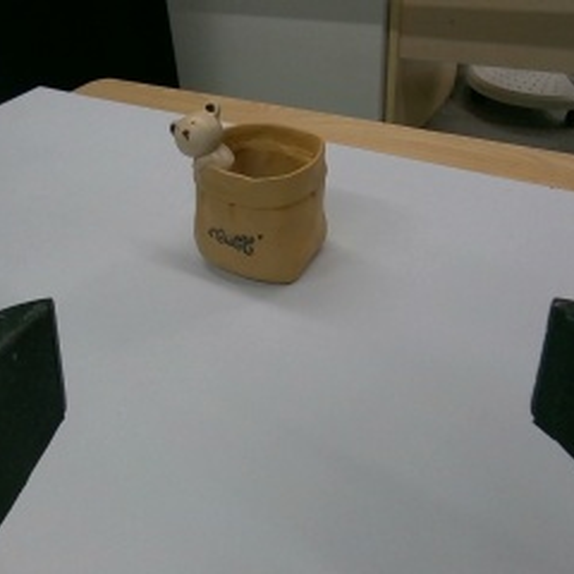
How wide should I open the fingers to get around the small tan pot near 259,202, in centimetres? 7.6cm
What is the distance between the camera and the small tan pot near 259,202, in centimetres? 28.5cm
